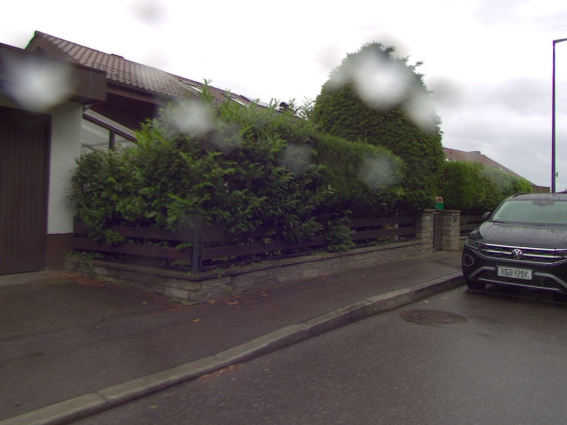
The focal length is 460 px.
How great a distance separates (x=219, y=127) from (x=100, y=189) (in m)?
2.15

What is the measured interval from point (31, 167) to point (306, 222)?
417 centimetres

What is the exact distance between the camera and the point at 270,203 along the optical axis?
22.2 feet

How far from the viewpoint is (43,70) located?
580 centimetres

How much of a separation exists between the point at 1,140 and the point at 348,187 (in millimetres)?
5388

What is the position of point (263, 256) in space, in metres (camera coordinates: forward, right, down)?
(7.29, -0.33, 0.66)

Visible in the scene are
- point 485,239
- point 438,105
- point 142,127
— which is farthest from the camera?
point 438,105

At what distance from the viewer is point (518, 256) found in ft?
22.1

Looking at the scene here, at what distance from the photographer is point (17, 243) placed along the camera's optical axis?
6.25 m

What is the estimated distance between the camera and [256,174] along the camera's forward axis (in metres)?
6.11

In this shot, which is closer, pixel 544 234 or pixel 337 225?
pixel 544 234

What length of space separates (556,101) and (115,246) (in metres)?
19.9

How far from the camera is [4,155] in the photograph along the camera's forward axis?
6.08 meters

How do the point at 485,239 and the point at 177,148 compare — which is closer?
the point at 177,148

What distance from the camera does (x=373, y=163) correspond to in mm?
8359

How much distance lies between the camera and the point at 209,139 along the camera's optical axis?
19.2 ft

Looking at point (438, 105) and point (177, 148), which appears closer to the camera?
point (177, 148)

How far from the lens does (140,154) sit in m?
5.89

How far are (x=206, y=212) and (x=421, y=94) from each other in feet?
19.9

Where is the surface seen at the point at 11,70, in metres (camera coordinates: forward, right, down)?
(5.47, -3.45, -1.74)

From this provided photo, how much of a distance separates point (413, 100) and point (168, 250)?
6217 millimetres

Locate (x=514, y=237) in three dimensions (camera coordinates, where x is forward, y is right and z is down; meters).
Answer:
(6.73, 3.25, 0.32)

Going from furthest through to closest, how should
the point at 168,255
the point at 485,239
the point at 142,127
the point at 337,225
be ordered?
1. the point at 337,225
2. the point at 485,239
3. the point at 168,255
4. the point at 142,127
